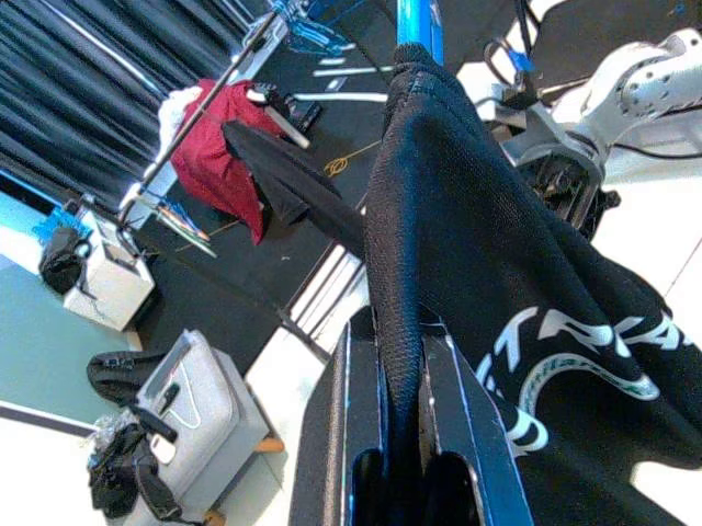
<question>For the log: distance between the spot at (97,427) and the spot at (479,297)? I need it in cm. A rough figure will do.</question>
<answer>158 cm or so.</answer>
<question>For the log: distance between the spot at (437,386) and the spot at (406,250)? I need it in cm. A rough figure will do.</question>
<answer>3 cm or so.</answer>
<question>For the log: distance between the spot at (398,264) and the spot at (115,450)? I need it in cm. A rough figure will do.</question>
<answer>144 cm or so.</answer>
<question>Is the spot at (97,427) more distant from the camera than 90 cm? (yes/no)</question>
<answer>yes</answer>
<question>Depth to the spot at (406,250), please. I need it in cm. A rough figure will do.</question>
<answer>Maybe 9 cm.</answer>
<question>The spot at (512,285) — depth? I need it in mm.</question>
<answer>Depth: 135 mm.</answer>
